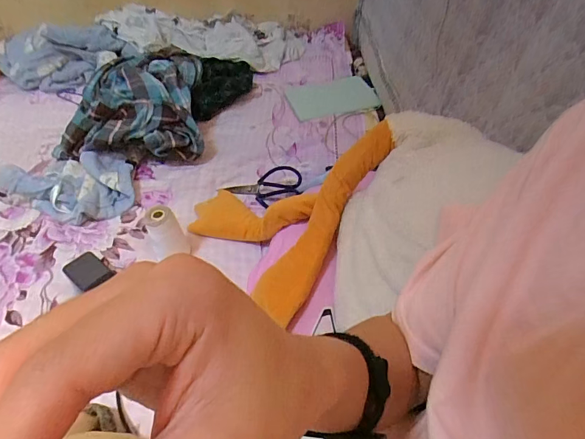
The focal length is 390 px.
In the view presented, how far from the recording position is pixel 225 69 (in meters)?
1.13

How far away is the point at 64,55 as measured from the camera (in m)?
1.16

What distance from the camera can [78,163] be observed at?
0.91 meters

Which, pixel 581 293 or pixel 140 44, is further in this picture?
pixel 140 44

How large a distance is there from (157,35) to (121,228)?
2.499 feet

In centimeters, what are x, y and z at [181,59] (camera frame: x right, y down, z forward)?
(-29.6, -42.6, 103.5)

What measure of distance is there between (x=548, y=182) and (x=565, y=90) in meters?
0.27

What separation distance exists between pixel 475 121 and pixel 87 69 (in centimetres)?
112.5

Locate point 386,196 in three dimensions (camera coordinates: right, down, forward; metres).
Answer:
(0.118, -0.029, 0.486)

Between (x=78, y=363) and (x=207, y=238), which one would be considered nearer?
(x=78, y=363)

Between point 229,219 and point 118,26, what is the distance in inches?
33.12

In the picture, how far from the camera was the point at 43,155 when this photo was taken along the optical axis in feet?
3.22

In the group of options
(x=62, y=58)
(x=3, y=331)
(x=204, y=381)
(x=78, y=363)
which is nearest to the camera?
(x=78, y=363)

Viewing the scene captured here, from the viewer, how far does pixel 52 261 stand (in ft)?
2.34

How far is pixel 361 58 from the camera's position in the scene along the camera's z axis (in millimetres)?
1293

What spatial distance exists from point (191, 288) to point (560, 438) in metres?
0.18

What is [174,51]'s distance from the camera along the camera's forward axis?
108.5cm

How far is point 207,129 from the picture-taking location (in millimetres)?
1067

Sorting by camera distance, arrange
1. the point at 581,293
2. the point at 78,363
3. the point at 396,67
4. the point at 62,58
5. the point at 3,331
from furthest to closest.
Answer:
the point at 62,58, the point at 396,67, the point at 3,331, the point at 581,293, the point at 78,363

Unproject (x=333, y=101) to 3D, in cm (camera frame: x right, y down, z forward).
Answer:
(12.9, -37.0, 121.8)

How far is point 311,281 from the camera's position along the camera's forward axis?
1.809 ft

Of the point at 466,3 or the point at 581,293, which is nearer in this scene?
the point at 581,293

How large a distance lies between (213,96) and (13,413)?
3.554 feet
